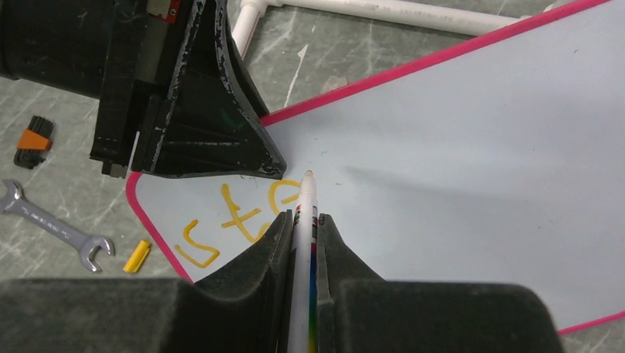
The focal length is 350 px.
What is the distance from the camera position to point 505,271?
10.39 inches

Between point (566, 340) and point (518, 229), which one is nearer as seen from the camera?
point (518, 229)

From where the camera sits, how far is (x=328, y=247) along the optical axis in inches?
3.93

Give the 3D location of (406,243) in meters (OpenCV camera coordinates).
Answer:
(0.068, 0.048, 0.249)

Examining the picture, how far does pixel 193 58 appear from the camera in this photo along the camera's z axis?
143mm

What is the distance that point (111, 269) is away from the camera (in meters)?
0.44

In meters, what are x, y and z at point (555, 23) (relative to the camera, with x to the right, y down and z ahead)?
(0.136, -0.086, 0.190)

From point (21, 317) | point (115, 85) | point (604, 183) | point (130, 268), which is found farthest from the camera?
point (130, 268)

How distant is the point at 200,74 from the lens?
150 millimetres

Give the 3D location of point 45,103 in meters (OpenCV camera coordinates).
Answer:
(-0.403, -0.110, 0.527)

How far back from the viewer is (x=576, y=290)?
0.28 m

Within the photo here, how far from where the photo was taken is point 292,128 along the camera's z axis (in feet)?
0.69

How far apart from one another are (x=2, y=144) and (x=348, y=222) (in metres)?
0.57

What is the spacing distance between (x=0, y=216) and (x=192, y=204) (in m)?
0.44

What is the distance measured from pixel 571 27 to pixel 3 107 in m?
0.72

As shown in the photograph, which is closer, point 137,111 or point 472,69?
point 137,111

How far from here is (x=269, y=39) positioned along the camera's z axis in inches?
18.73

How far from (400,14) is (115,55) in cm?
37.8

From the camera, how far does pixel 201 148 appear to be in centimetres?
18.4

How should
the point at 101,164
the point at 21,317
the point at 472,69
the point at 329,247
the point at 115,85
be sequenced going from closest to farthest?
the point at 21,317
the point at 329,247
the point at 115,85
the point at 472,69
the point at 101,164

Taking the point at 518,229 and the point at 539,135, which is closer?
the point at 539,135

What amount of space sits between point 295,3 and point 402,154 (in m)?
0.34

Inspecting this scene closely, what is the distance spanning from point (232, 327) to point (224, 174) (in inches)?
6.36
